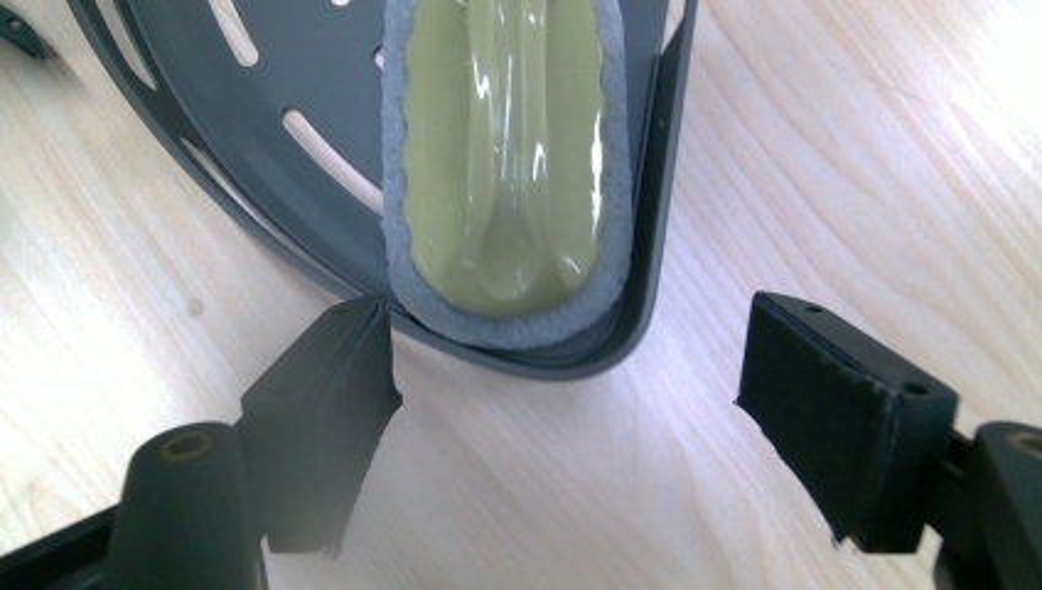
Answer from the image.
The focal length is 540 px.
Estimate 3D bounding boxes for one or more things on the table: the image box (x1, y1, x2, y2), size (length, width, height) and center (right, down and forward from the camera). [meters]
black plastic part: [737, 293, 958, 553]; [0.043, 0.013, 0.118]; [0.056, 0.023, 0.138] m

